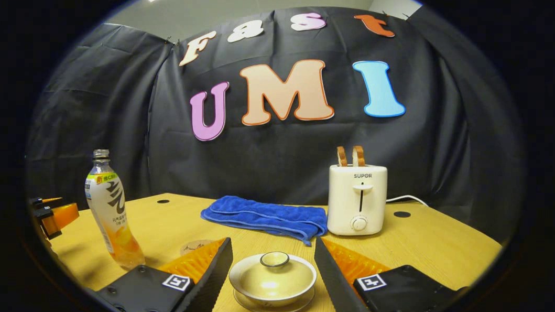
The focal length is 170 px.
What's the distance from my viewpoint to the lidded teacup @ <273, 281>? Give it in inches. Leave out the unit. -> 4.6
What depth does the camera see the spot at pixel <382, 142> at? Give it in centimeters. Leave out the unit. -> 54.9
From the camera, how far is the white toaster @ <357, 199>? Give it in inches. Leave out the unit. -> 12.4
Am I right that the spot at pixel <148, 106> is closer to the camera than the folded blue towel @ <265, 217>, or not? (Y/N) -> N
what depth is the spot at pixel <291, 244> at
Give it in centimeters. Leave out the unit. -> 30.8
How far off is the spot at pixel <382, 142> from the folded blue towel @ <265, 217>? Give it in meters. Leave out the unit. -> 0.514
